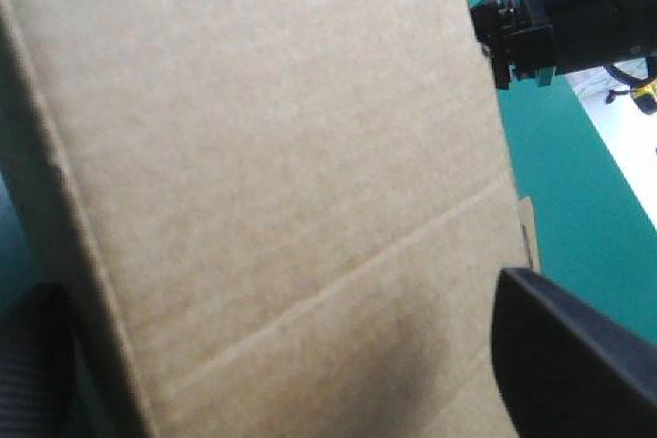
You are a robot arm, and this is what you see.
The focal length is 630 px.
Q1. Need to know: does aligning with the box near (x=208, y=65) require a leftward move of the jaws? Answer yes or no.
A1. Yes.

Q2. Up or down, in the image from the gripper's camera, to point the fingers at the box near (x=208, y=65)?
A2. Up.

